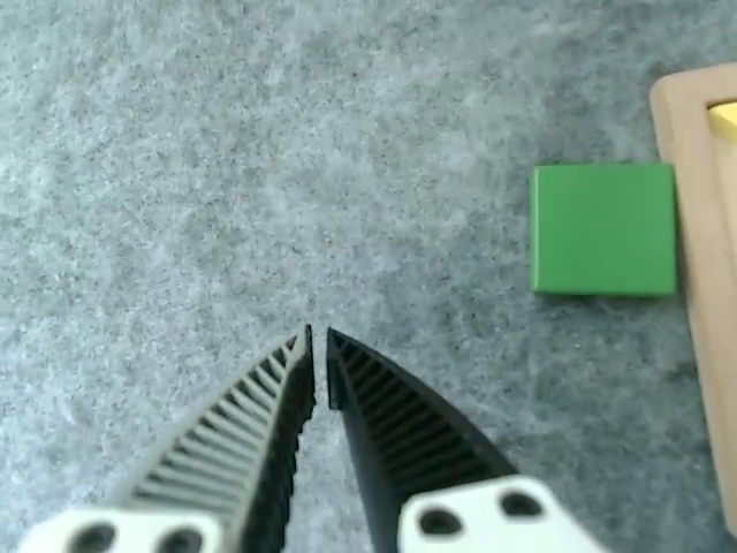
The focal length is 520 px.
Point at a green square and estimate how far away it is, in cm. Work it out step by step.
Location: (602, 228)
Edges: (603, 165), (604, 294)
Size in pixels = sqrt((604 - 603)**2 + (294 - 165)**2) = 129 px
Physical size ~ 3.3 cm
Depth = focal length * physical size / size in pixels = 520 * 3.3 / 129 = 13.3 cm
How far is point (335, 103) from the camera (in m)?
0.16
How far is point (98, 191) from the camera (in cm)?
17.0
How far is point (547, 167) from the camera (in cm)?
13.6
